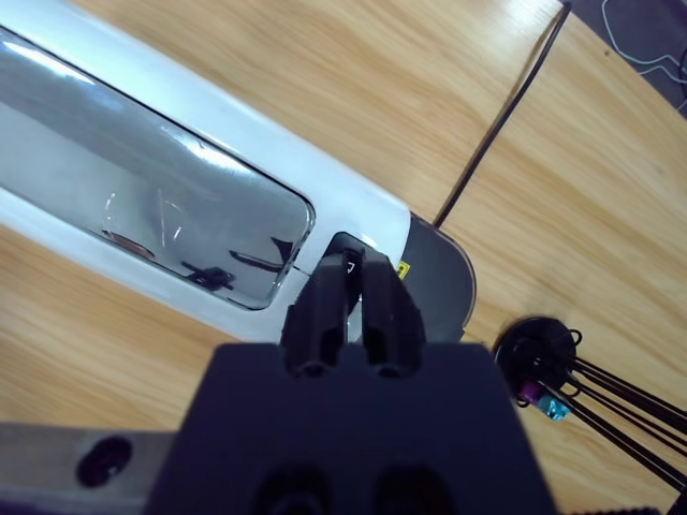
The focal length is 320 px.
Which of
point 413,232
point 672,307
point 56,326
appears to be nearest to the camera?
point 413,232

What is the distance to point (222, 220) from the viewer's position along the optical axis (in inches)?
4.58

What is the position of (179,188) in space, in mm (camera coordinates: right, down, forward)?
(-61, -30, 113)

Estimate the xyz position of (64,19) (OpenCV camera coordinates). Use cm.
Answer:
(-10.9, -9.6, 11.4)

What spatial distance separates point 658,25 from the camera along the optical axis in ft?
3.659

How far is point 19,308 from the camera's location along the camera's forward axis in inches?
12.21

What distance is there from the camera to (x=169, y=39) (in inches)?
11.54

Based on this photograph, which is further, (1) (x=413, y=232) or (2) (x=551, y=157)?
(2) (x=551, y=157)

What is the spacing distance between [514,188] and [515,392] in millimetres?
242

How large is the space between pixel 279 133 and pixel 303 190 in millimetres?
32

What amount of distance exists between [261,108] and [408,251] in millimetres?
233

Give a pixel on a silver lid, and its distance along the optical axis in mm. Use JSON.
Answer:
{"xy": [139, 193], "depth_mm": 111}

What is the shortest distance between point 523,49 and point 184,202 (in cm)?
39.6

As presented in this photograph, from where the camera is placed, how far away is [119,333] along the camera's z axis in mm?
328

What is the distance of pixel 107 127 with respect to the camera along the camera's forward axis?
10.8 cm

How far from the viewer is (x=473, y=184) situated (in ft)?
1.165

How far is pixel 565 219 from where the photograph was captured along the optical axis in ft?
1.238

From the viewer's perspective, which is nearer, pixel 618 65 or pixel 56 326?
pixel 56 326
